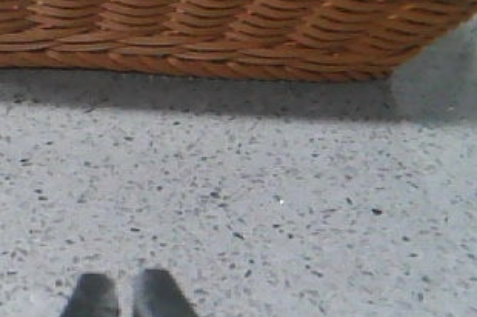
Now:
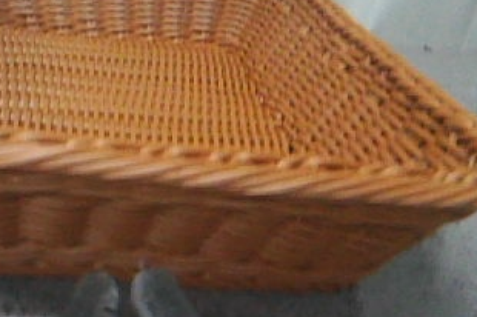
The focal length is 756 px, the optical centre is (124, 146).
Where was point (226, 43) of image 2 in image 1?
out of view
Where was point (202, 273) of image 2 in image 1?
[226, 60]
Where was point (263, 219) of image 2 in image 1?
out of view
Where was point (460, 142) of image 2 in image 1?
out of view
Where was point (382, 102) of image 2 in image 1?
out of view
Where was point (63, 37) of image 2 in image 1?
out of view
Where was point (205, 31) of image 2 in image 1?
out of view
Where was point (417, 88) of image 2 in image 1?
out of view
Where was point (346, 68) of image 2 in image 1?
out of view
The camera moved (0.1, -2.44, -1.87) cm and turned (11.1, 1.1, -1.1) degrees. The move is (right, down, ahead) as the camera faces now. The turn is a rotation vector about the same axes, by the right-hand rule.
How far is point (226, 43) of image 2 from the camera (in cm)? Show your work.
Match in image 1: out of view, so can't triangulate
Depth by eye ≈ 52.6 cm
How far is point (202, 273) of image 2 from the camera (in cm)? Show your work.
Match in image 1: (226, 60)
Lens distortion: small
With the camera's turn undone = (226, 60) rotated by (-11.1, -1.1, 1.1) degrees = (211, 209)
Parallax in y = 209 - 273 = -64 px
Pixels from centre = 209 - 146 = 63 px
Depth = (focal length × move down - pixels from centre × move ahead) / parallax = (756 × (-2.44) - 63 × (-1.87)) / (-64) = (-1844.64 - (-117.81)) / (-64) = -1726.83 / (-64) = 27.0 cm
